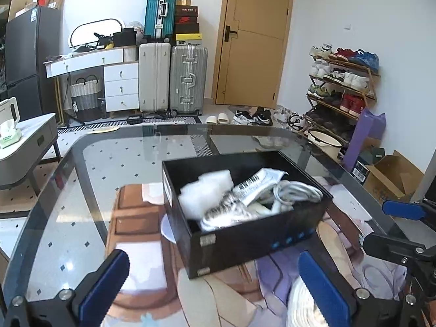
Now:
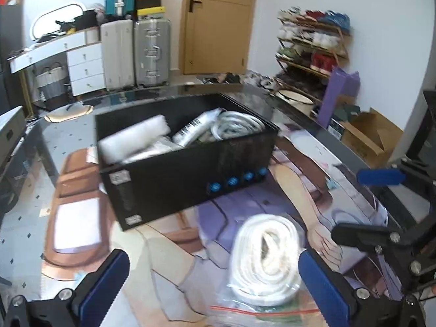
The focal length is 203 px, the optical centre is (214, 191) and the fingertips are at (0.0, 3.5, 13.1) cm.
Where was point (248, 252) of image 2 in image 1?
[302, 305]
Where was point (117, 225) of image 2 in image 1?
[183, 273]
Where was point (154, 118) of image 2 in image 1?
[222, 173]
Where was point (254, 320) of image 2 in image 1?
out of view
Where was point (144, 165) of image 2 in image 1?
[229, 231]
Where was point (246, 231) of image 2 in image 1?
[300, 288]
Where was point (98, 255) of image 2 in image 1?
[165, 301]
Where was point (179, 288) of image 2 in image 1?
out of view
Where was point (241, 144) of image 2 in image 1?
[304, 213]
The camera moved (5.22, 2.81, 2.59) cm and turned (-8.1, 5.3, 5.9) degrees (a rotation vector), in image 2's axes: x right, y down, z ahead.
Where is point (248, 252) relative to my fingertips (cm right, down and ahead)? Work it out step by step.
Same point in image 1: (302, 305)
Lens distortion: too large to triangulate
Estimated depth ≈ 14.7 cm
Right of the camera ≈ 2.5 cm
Down from the camera ≈ 4.6 cm
From the fingertips = (right, down, depth) − fingertips = (2.5, 4.6, 14.7) − (0.0, 3.5, 13.1) = (2.5, 1.1, 1.6) cm
If I closed now, would that point be between the fingertips? maybe
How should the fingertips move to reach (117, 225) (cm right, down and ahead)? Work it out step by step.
Same point in image 1: (183, 273)
Lens distortion: too large to triangulate
Estimated depth ≈ 18.2 cm
Right of the camera ≈ -9.7 cm
Down from the camera ≈ 3.3 cm
From the fingertips = (right, down, depth) − fingertips = (-9.7, 3.3, 18.2) − (0.0, 3.5, 13.1) = (-9.7, -0.2, 5.1) cm
If I closed now, would that point be between the fingertips? no
